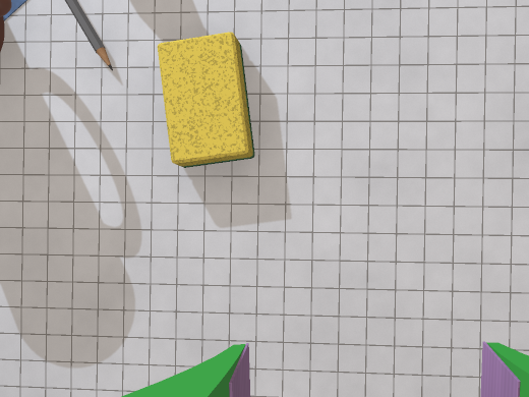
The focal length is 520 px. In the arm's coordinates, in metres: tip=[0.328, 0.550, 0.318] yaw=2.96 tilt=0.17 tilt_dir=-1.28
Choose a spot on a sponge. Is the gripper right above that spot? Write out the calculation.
Sponge: pixel (206, 100)
Where the gripper would land: (366, 284)
Error right in the picture ~ -0.123 m
Error up in the picture ~ 0.144 m
Picture right, in the arm's axes = (cos(yaw), sin(yaw)) = (cos(2.96), sin(2.96)) = (-0.984, 0.181)
Picture up, in the arm's axes = (-sin(yaw), cos(yaw)) = (-0.181, -0.984)
Move = error right * picture right + error up * picture up = -0.123 * (-0.984, 0.181) + 0.144 * (-0.181, -0.984) = (0.095, -0.164) m
Target = tip + move = (0.328, 0.550) + (0.095, -0.164) = (0.423, 0.386) m
Length of the move = sqrt(0.095**2 + (-0.164)**2) = 0.190 m
Lined up (within 0.02 m)? 0.190 >= 0.02, so no
